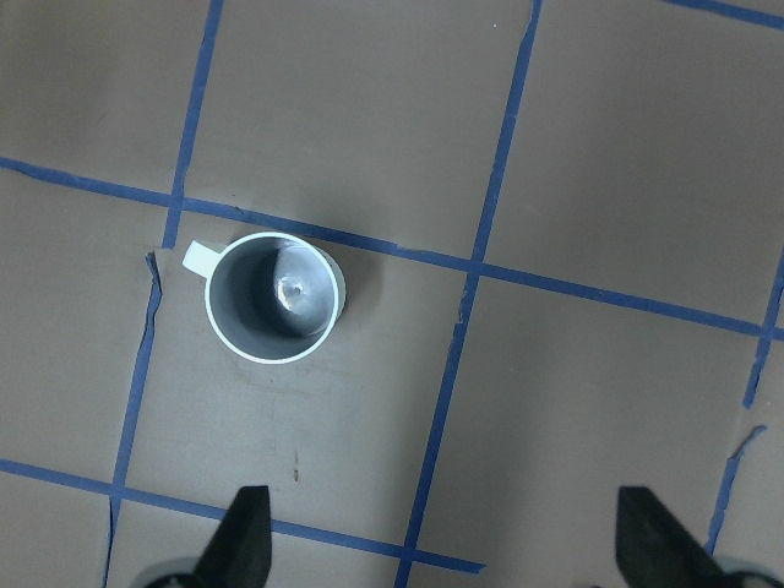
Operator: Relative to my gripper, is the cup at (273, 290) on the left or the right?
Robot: Left.
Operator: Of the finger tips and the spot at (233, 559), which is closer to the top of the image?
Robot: The finger tips.
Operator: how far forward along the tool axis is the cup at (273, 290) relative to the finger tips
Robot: Approx. 0.295 meters.
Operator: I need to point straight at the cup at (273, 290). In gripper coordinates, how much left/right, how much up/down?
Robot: 0.111 meters to the left, 0.029 meters up.
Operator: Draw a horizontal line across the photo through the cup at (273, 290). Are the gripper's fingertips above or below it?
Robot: Below.
